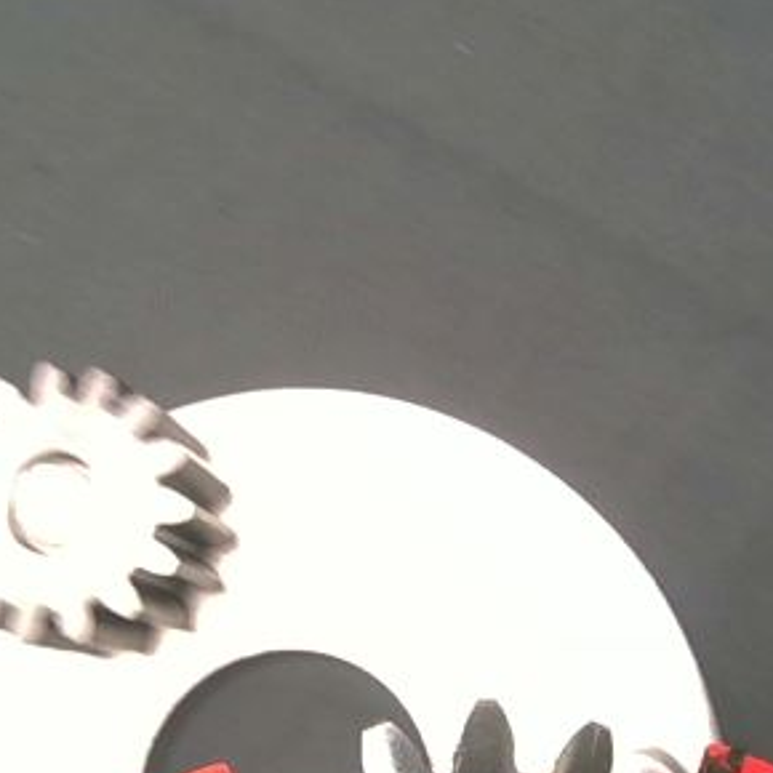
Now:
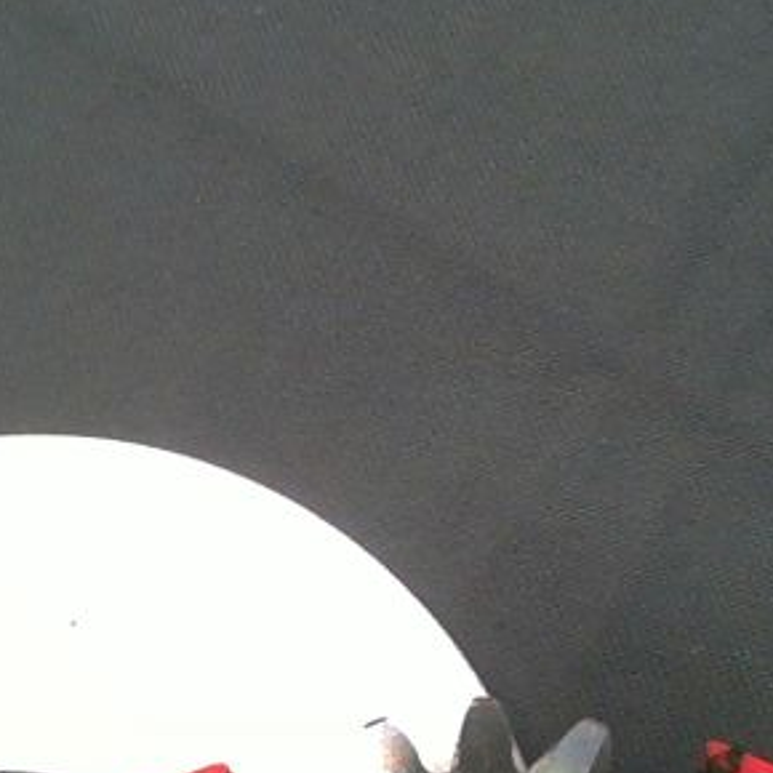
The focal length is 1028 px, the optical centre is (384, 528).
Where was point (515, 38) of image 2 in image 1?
[673, 62]
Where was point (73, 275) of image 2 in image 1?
[319, 269]
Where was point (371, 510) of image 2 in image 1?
[560, 448]
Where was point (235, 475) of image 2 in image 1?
[453, 421]
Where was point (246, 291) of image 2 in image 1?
[456, 278]
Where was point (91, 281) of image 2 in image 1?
[333, 272]
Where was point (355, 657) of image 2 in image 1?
[551, 561]
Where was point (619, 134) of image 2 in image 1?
[762, 138]
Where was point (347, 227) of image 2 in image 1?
[536, 224]
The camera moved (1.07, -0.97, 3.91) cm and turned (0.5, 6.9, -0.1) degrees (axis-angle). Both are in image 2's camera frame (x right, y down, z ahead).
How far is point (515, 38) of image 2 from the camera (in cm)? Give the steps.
Match in image 1: (673, 62)
Lens distortion: small
Without the rotation = (673, 62) rotated by (-0.5, -6.9, 0.1) degrees = (543, 85)
Parallax in y = 85 − 38 = 47 px
Pixels from centre = 85 − 528 = -443 px
Depth = (focal length × move down − pixels from centre × move ahead) / parallax = (1028 × (-0.97) − (-443) × 3.91) / 47 = (-997.16 − (-1732.13)) / 47 = 734.97 / 47 = 15.6 cm
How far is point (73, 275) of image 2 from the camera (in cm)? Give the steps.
Match in image 1: (319, 269)
Lens distortion: small
Without the rotation = (319, 269) rotated by (-0.5, -6.9, 0.1) degrees = (194, 274)
Parallax in x = 194 − 73 = 121 px
Pixels from centre = 194 − 384 = -190 px
Depth = (focal length × move right − pixels from centre × move ahead) / parallax = (1028 × 1.07 − (-190) × 3.91) / 121 = (1099.96 − (-742.9)) / 121 = 1842.86 / 121 = 15.2 cm
